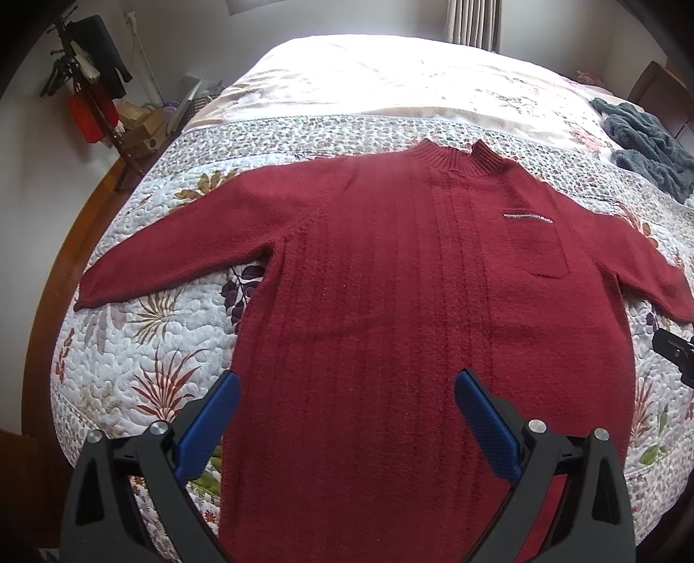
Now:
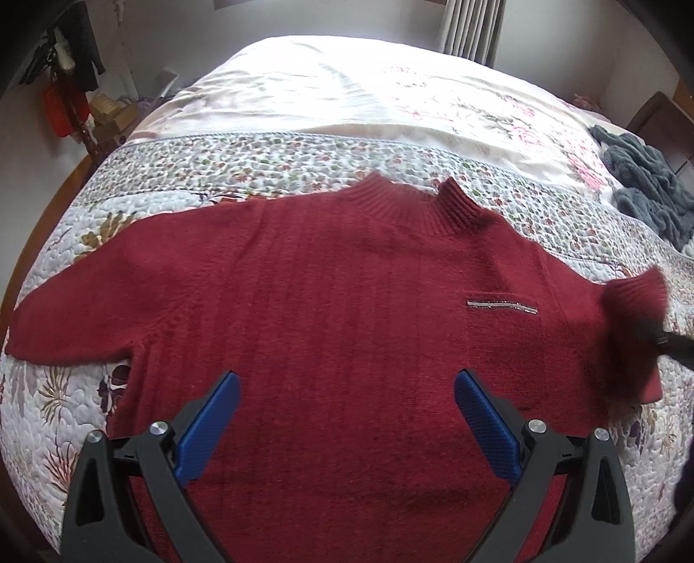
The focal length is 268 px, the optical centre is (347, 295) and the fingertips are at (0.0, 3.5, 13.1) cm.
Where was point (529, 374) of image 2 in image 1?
[554, 258]
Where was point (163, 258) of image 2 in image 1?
[283, 190]
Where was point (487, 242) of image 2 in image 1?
[510, 178]
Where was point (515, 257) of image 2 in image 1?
[532, 190]
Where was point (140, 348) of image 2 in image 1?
[279, 244]
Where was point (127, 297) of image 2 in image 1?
[254, 216]
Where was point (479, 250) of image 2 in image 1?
[505, 184]
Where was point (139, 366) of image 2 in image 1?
[278, 258]
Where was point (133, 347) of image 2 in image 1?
[272, 244]
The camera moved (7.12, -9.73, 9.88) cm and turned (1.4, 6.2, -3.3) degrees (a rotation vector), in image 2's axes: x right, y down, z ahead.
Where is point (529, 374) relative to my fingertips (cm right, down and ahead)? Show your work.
Match in image 1: (554, 258)
Lens distortion: too large to triangulate
Depth ~ 19.2 cm
Right of the camera ~ 16.4 cm
Down from the camera ~ 7.1 cm
From the fingertips = (right, down, depth) - fingertips = (16.4, 7.1, 19.2) - (0.0, 3.5, 13.1) = (16.4, 3.6, 6.1) cm
Between the fingers? no
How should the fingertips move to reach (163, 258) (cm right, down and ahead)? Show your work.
Match in image 1: (283, 190)
Lens distortion: too large to triangulate
Depth ~ 21.8 cm
Right of the camera ~ -18.2 cm
Down from the camera ~ -3.6 cm
From the fingertips = (right, down, depth) - fingertips = (-18.2, -3.6, 21.8) - (0.0, 3.5, 13.1) = (-18.2, -7.1, 8.7) cm
Between the fingers? no
